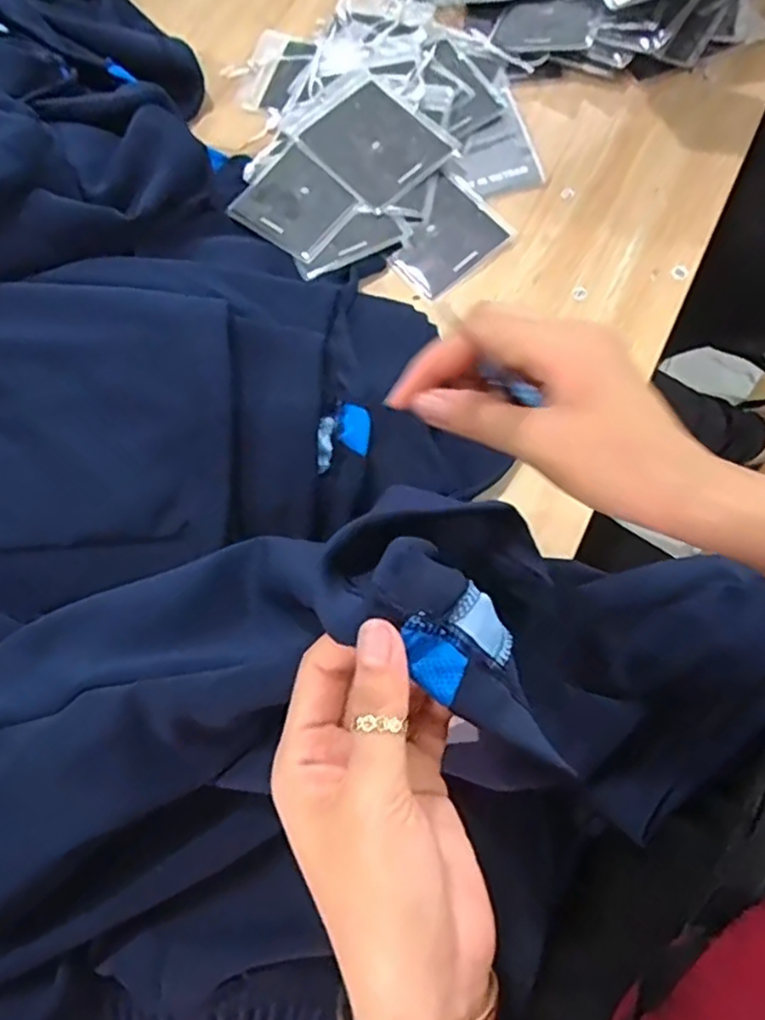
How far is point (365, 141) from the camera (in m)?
0.532
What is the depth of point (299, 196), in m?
0.525
